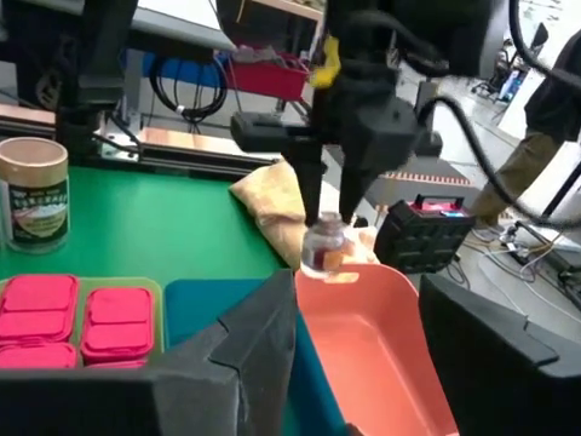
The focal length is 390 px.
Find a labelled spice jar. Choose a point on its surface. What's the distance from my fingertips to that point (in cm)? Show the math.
Where the fingertips would meet: at (361, 287), depth ≈ 10.9 cm
Labelled spice jar: at (30, 158), depth ≈ 39.1 cm
Ahead = object depth - fingertip depth = 39.1 - 10.9 = 28.2 cm
Right of the fingertips ≈ -30.6 cm
Down from the fingertips ≈ -8.1 cm
Distance = √(ahead² + right² + down²) = √(28.2² + (-30.6)² + (-8.1)²) = 42.4 cm
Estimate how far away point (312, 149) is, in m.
0.319
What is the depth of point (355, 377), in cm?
42.4
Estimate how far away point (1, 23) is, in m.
0.741
